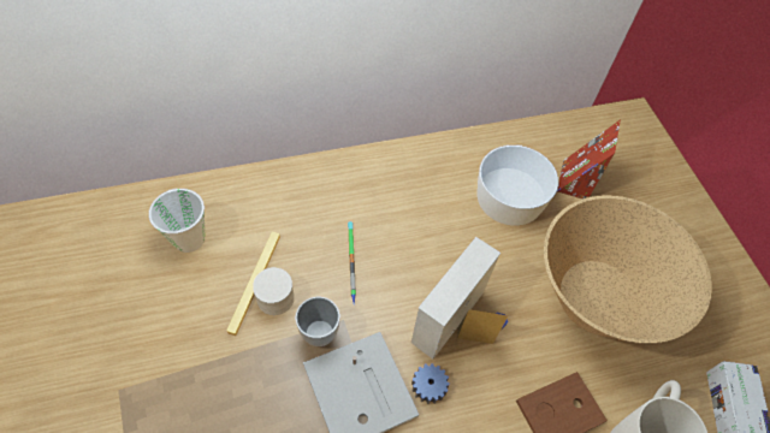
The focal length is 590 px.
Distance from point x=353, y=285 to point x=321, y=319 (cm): 6
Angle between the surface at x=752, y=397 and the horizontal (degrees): 0
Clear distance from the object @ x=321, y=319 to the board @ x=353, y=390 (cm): 1
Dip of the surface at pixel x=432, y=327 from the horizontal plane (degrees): 90
